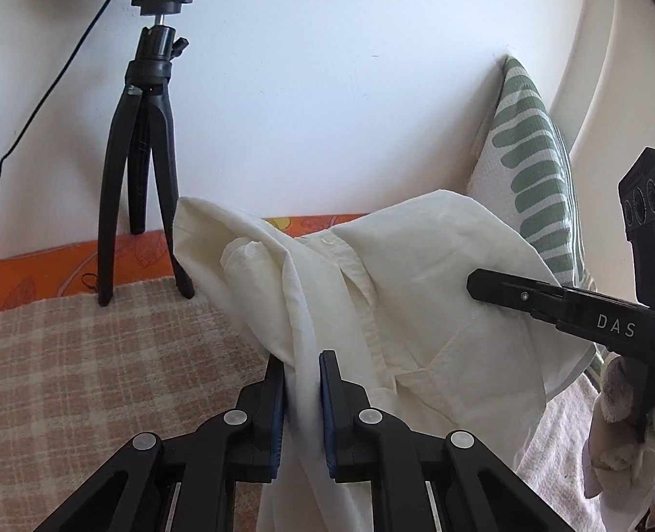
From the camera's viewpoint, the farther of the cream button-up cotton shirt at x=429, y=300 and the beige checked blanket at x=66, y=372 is the cream button-up cotton shirt.
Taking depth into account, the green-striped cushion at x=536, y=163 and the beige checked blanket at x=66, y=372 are 67 centimeters apart.
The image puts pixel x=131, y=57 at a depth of 15 centimeters.
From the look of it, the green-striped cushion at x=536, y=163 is 42 centimeters from the camera.
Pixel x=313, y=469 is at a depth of 8 centimeters.
